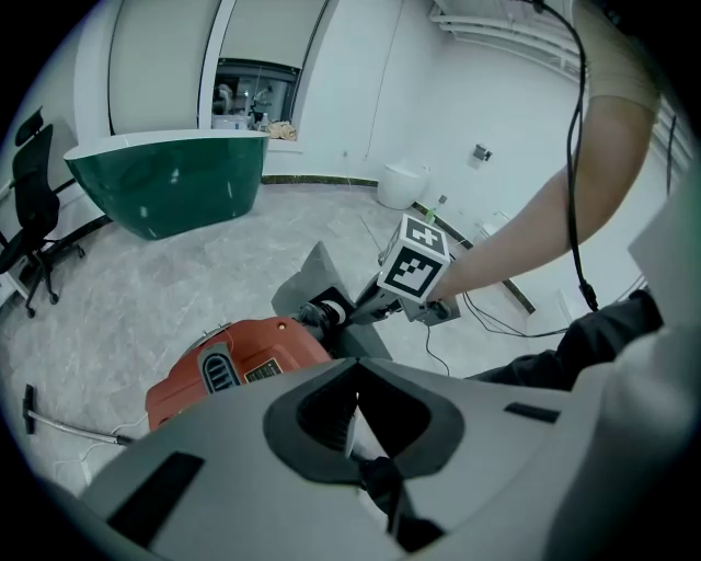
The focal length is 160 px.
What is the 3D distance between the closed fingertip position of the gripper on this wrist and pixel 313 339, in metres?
0.108

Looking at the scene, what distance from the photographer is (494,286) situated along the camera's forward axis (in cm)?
143.3

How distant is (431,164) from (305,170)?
1.564 meters

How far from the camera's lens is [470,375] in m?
0.705

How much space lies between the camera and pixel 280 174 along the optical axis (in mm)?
1425

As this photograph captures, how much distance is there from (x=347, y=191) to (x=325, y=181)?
28.5cm

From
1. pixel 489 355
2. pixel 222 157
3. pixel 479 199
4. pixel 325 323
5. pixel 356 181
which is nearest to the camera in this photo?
pixel 325 323

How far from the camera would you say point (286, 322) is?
0.670 ft

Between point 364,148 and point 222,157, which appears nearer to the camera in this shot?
point 222,157

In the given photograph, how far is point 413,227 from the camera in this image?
0.621ft

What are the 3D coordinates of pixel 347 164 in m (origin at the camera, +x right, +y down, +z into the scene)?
(-0.064, -1.403, 1.778)

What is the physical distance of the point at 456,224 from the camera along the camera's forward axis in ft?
6.026

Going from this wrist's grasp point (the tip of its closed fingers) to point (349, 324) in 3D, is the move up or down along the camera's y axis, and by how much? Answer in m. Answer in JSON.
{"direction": "down", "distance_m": 0.032}

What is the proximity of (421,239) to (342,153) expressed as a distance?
6.667 feet

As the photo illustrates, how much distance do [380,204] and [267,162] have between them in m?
1.291

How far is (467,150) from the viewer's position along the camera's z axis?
139.2 cm

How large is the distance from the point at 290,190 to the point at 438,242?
1669 mm

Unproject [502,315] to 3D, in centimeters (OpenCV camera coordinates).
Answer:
(131.2, 31.0, 114.8)

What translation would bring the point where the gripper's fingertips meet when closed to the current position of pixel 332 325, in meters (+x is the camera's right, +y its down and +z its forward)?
(-0.044, 0.029, 0.175)

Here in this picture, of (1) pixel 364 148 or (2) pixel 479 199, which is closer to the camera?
(2) pixel 479 199

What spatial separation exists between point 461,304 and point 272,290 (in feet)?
3.974

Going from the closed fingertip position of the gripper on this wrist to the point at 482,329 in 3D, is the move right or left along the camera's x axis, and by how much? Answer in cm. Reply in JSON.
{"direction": "right", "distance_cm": 89.5}

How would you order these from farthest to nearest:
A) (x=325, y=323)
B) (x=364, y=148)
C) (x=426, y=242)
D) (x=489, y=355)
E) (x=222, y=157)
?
(x=364, y=148) → (x=489, y=355) → (x=222, y=157) → (x=325, y=323) → (x=426, y=242)

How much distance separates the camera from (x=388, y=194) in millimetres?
1738

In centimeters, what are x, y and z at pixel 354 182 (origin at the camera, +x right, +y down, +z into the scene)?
(1.7, -130.2, 201.8)

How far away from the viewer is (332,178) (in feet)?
5.845
